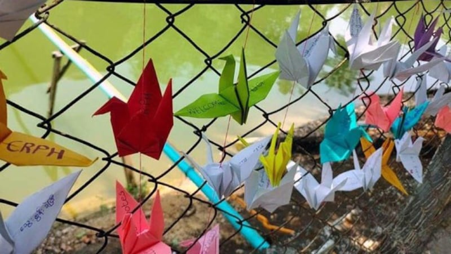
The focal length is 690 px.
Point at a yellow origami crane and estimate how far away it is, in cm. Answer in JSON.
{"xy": [278, 157], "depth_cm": 96.6}
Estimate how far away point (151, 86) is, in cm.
79.6
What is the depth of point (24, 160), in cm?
72.4
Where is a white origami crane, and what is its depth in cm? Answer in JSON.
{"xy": [230, 168], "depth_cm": 91.2}
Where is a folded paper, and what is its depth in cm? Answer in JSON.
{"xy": [231, 94], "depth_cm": 87.2}
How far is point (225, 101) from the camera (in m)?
0.88
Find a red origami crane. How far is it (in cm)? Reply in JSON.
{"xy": [141, 117], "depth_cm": 79.1}
